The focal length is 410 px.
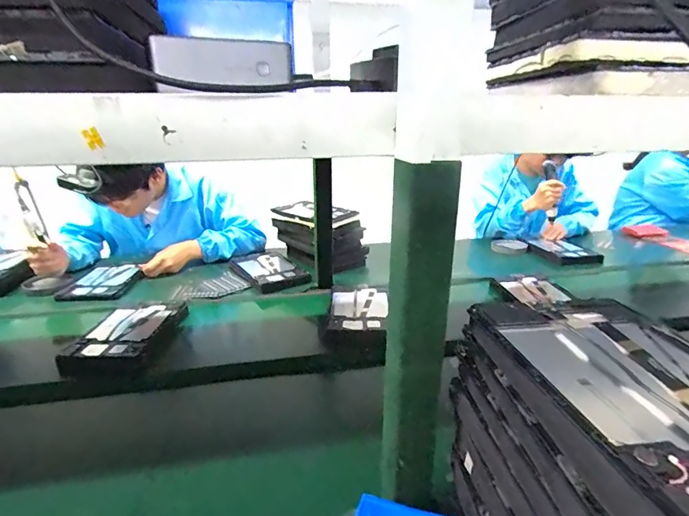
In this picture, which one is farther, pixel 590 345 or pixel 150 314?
pixel 150 314

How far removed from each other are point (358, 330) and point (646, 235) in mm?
1483

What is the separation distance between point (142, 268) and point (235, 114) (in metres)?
1.127

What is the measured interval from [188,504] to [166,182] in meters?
1.058

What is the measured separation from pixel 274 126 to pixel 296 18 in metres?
0.721

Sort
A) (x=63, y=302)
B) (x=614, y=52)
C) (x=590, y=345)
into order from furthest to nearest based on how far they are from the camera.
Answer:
(x=63, y=302) > (x=614, y=52) > (x=590, y=345)

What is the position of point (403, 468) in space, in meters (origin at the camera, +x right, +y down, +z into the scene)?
(0.060, 0.213, 0.413)

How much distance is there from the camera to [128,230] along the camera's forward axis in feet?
5.118

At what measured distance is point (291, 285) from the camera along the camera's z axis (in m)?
1.155

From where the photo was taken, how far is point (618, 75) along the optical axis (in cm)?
38.2

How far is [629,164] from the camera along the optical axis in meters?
2.330

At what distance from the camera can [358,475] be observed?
0.562m

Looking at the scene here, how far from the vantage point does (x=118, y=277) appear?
4.082 ft

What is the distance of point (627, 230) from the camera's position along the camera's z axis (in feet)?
5.810

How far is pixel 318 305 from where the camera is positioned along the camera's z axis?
1.108 meters

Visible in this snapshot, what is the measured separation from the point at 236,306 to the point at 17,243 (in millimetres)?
1053

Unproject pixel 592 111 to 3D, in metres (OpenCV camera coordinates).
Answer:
(0.224, -0.132, 0.368)

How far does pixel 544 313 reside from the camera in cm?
36.1

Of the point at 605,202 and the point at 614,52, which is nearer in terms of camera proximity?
the point at 614,52

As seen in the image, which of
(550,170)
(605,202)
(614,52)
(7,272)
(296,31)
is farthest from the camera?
(605,202)

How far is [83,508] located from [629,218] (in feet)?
8.395

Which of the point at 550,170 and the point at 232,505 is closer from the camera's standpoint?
the point at 232,505

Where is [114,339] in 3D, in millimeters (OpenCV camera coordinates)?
(-487, 172, 866)
